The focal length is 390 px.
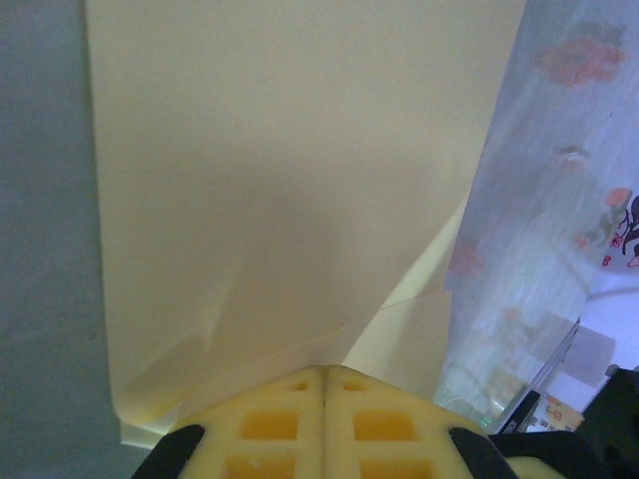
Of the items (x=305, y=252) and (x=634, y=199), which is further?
(x=634, y=199)

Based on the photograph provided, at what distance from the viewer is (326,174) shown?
0.071 m

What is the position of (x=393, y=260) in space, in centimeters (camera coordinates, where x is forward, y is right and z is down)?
(10.0, 1.9, 0.6)

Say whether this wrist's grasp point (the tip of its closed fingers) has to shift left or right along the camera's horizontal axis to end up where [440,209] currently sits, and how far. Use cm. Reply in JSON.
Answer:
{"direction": "right", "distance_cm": 3.3}

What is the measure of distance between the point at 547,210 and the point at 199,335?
197 millimetres

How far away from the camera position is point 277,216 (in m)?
0.066

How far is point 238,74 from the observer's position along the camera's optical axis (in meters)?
0.052

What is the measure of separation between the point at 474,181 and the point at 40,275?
4.45 inches

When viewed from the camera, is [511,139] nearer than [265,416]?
No

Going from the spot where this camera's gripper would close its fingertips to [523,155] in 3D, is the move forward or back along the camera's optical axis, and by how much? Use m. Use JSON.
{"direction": "forward", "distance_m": 0.050}

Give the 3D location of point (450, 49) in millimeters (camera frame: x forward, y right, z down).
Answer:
(86, 29, -42)

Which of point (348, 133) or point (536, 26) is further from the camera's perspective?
point (536, 26)

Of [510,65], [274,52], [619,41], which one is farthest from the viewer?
[619,41]

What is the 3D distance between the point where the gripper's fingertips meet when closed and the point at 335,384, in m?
0.016

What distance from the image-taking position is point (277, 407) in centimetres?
7.1

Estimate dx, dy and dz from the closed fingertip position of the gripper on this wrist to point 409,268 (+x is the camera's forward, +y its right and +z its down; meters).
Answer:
(0.013, 0.024, -0.022)

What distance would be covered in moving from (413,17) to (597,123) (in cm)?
19.9

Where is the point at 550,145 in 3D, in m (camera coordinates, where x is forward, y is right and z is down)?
(0.166, 0.099, -0.040)

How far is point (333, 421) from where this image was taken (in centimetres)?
6.5

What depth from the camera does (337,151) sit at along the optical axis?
0.233ft

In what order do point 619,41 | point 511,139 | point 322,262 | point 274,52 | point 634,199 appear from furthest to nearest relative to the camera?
1. point 634,199
2. point 619,41
3. point 511,139
4. point 322,262
5. point 274,52

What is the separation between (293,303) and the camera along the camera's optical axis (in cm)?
7.7

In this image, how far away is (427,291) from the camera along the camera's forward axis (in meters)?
0.124

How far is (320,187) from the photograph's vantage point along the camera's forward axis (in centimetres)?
7.1

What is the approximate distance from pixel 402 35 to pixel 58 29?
0.057m

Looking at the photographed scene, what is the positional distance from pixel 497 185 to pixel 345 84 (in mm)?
91

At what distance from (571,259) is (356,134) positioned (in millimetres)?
319
